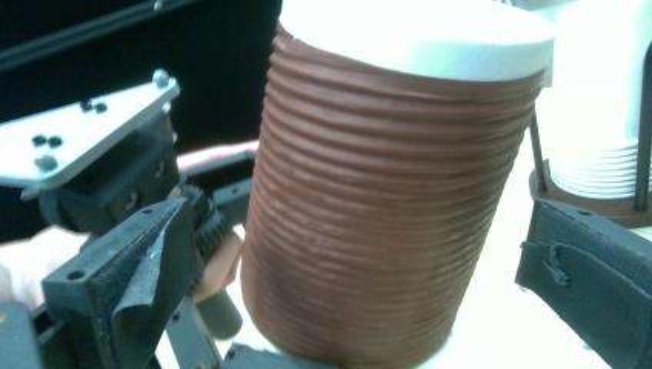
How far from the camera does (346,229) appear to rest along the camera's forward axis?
81 millimetres

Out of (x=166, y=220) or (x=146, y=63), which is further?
(x=146, y=63)

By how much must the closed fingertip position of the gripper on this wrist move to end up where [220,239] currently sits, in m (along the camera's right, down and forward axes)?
(-0.059, 0.020, 0.047)

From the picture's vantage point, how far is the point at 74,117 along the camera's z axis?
0.122 m

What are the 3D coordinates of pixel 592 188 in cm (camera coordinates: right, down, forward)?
(20.4, 0.3, 25.3)

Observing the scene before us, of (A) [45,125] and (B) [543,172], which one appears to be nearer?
(A) [45,125]

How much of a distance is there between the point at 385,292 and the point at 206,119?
1384 mm

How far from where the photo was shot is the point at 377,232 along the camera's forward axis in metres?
0.081

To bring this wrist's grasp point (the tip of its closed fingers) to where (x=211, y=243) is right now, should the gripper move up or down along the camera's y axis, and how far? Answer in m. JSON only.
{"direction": "down", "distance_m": 0.021}

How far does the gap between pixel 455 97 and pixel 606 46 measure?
8.41 inches

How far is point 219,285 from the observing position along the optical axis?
0.151 metres

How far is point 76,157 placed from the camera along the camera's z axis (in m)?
0.107

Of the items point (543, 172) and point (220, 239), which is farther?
point (543, 172)

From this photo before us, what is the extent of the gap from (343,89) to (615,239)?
0.200ft

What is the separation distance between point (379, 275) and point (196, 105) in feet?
4.520

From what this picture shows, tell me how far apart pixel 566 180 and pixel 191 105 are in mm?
1302

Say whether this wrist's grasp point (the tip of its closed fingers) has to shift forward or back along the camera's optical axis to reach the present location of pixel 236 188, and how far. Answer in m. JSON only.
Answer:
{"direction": "forward", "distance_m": 0.059}

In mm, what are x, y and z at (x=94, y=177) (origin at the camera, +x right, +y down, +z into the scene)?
(-84, -3, 120)

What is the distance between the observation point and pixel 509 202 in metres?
0.306

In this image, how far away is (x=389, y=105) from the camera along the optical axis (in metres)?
0.070

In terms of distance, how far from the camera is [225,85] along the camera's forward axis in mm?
1337

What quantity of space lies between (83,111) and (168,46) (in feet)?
4.193

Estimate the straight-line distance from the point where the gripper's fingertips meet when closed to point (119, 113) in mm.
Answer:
92

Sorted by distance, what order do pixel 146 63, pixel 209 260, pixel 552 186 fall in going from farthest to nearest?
pixel 146 63
pixel 552 186
pixel 209 260

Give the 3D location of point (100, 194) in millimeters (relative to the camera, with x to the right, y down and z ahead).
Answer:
(-79, 3, 116)

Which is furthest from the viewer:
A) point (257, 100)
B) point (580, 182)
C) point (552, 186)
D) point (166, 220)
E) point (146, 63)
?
point (257, 100)

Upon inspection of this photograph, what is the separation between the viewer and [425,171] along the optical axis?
7.5 cm
